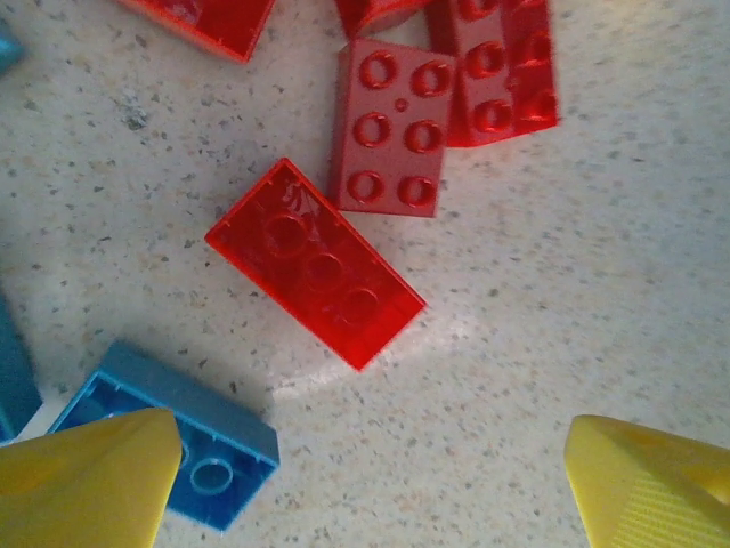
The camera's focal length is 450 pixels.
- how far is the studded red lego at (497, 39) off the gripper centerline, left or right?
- Roughly 3.6 cm right for the studded red lego at (497, 39).
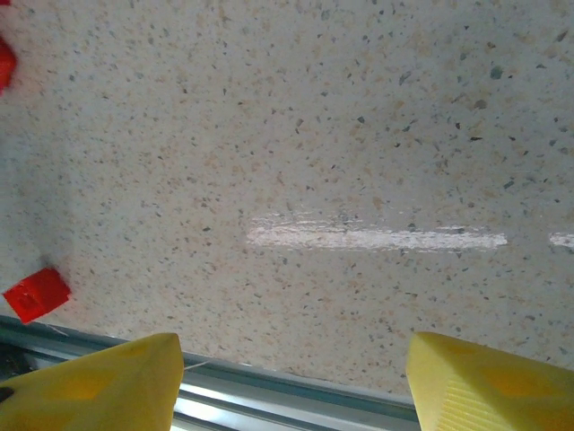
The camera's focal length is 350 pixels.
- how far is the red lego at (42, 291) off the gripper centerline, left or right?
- Roughly 19.2 cm left for the red lego at (42, 291).
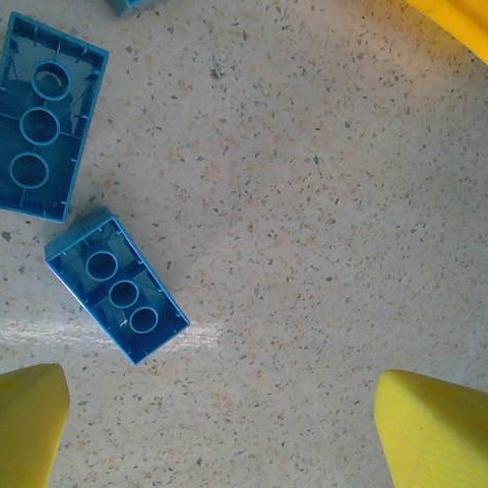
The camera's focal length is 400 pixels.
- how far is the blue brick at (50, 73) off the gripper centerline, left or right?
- Roughly 6.0 cm left for the blue brick at (50, 73).
